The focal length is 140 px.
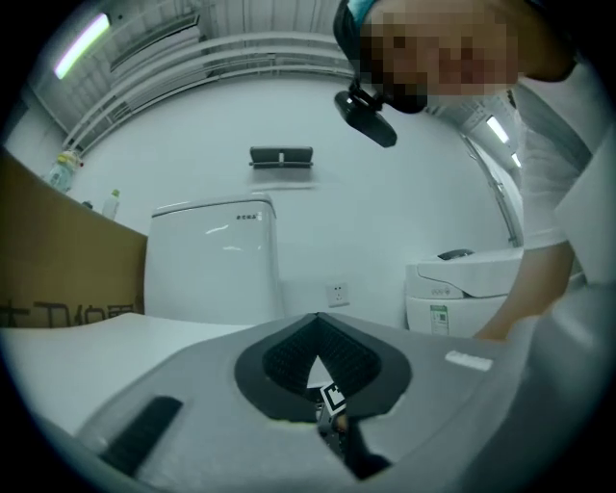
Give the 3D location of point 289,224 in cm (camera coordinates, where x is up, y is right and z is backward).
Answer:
(7.9, -9.7, -59.7)

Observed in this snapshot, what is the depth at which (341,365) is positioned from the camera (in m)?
0.079

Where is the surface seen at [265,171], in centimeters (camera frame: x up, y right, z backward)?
(35.1, -23.1, -64.9)

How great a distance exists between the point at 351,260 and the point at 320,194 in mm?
333

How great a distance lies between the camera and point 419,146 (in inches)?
35.53

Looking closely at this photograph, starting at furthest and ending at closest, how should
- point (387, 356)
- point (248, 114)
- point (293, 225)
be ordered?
point (248, 114)
point (293, 225)
point (387, 356)

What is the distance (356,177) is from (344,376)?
0.797 m

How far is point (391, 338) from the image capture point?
6.8 centimetres

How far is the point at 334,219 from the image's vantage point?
0.630 m

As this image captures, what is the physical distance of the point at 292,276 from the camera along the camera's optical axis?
54.5cm

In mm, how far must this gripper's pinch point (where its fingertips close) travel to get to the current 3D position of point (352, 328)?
32

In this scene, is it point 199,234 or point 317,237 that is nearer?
point 199,234

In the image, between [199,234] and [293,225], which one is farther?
[293,225]

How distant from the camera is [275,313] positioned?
28.1 centimetres

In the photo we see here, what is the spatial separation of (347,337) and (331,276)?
49.8cm

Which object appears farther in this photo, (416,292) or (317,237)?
(317,237)

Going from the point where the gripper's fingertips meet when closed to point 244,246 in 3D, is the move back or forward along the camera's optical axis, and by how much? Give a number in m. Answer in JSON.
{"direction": "forward", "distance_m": 0.184}

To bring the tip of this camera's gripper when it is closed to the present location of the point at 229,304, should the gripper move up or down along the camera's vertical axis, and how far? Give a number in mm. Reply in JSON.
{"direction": "down", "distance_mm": 71}

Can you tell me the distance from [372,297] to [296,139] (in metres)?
0.908

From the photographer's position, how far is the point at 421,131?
3.285 ft

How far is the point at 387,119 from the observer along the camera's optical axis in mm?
937

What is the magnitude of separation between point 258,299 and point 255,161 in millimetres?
649

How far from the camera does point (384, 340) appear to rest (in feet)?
0.218

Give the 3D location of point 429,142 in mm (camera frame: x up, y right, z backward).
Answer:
(956, 1098, -973)

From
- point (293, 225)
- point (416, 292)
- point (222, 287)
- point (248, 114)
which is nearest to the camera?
point (222, 287)

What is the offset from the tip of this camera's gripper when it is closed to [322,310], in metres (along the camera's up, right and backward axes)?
(-0.202, 0.031, -0.414)

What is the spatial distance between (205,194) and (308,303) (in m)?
0.678
